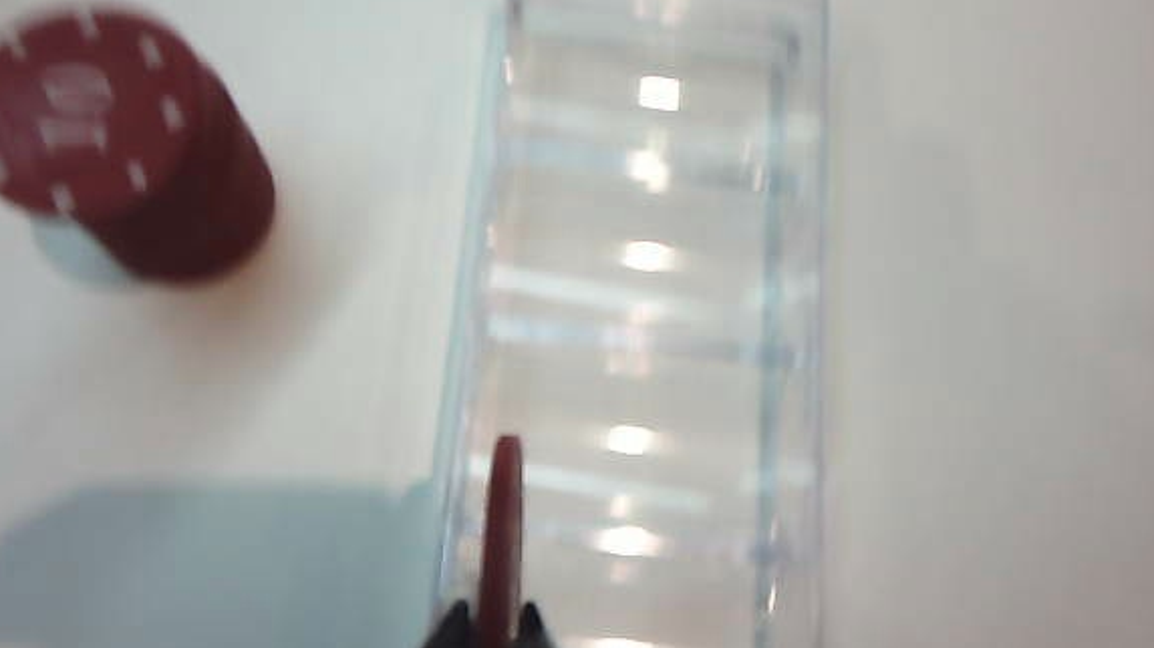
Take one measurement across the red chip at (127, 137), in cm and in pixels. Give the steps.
Physical size ≈ 3.7 cm
Edges: (80, 220), (182, 42)
Size in the image = √((182 − 80)² + (220 − 42)²) = 205 px
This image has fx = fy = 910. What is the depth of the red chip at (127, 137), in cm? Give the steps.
Depth = focal length × physical size / size in the image = 910 × 3.7 / 205 = 16.4 cm
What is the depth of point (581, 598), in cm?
19.6
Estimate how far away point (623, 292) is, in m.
0.217
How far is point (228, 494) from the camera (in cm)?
19.5
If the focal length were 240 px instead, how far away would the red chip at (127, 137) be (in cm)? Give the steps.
Depth = focal length × physical size / size in the image = 240 × 3.7 / 205 = 4.3 cm
